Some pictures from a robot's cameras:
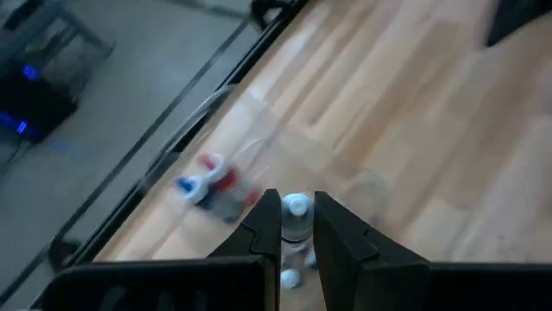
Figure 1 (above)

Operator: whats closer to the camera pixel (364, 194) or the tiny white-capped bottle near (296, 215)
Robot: tiny white-capped bottle near (296, 215)
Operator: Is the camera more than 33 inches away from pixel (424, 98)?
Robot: No
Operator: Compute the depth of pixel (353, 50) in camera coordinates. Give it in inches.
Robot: 18.1
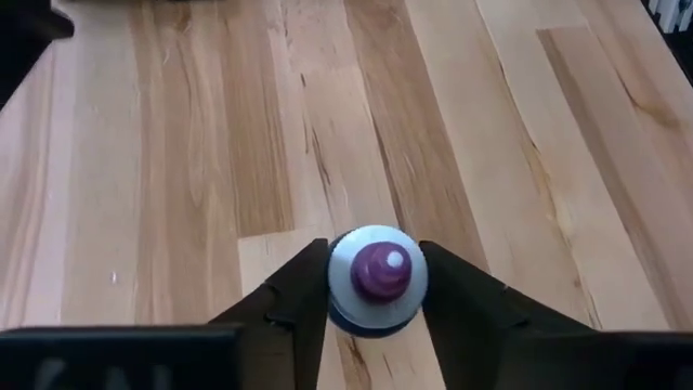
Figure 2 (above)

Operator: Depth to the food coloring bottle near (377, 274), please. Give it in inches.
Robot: 3.2
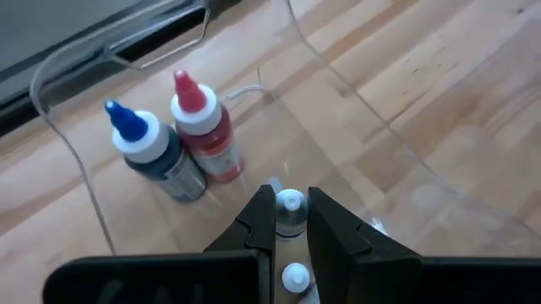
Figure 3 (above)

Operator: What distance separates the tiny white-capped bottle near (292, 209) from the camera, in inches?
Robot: 3.7
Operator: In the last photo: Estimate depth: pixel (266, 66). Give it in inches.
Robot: 11.5
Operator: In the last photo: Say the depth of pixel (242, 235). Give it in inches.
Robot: 2.6
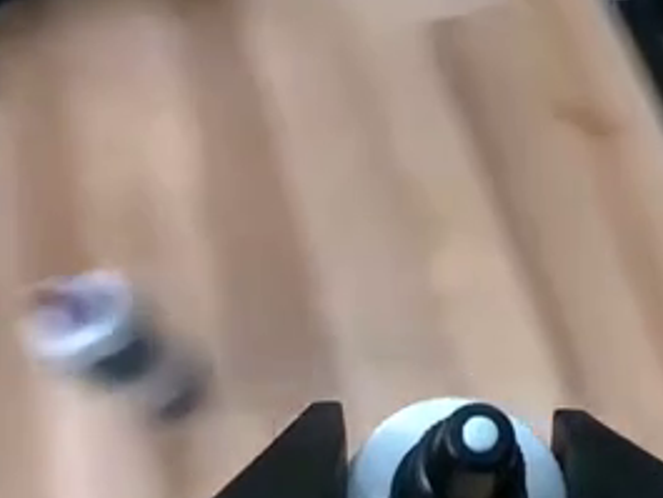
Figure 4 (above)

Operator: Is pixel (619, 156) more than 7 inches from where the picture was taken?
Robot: Yes
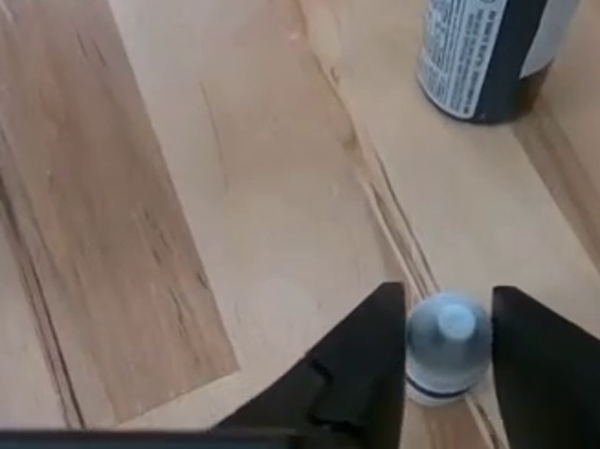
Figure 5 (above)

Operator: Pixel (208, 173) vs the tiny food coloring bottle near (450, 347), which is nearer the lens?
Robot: tiny food coloring bottle near (450, 347)
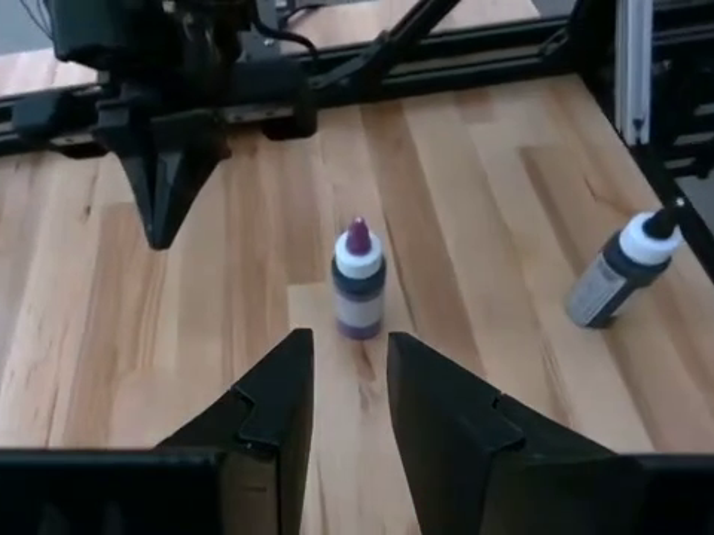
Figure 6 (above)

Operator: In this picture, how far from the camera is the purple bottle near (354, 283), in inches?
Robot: 11.4
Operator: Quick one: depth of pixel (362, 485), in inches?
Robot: 11.9
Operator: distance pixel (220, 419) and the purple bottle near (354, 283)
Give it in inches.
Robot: 8.9
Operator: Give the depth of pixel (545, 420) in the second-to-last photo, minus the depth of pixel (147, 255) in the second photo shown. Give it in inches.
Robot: -4.2
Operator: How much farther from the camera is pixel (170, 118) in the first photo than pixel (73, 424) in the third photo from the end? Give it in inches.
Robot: 59.9
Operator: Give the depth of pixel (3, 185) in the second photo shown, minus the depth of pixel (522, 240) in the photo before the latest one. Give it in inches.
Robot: 1.8
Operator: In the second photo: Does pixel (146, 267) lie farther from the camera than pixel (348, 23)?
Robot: No
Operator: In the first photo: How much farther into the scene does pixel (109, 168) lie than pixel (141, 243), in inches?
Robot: 56.9
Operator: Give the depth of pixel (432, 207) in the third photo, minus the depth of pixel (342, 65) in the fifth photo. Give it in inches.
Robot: 2.4
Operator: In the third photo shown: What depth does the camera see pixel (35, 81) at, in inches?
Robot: 10.8
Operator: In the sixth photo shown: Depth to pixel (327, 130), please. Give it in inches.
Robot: 18.7
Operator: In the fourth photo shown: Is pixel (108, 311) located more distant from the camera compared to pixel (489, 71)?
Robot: No
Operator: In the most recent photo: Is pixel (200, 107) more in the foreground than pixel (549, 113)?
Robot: Yes
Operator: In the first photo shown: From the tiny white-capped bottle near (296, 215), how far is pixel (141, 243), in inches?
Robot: 15.8
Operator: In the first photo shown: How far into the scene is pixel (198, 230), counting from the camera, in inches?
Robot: 15.8
